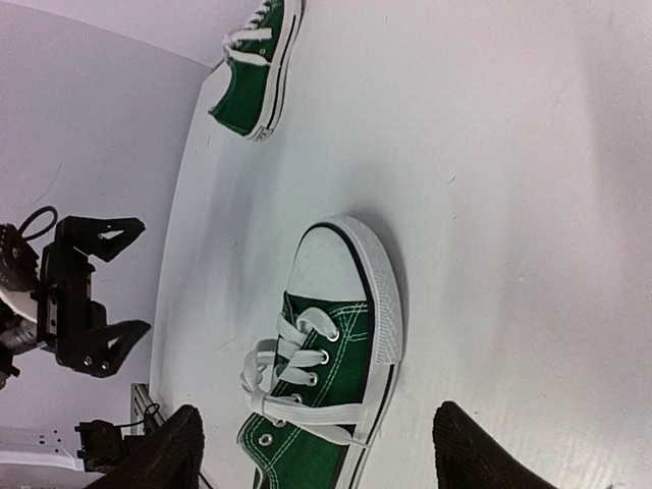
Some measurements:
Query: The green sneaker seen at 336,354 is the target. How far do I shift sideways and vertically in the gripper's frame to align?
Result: right: 0.9cm, down: 6.5cm
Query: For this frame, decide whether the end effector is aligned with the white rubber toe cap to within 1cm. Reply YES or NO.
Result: NO
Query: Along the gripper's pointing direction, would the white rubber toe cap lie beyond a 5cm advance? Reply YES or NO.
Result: YES
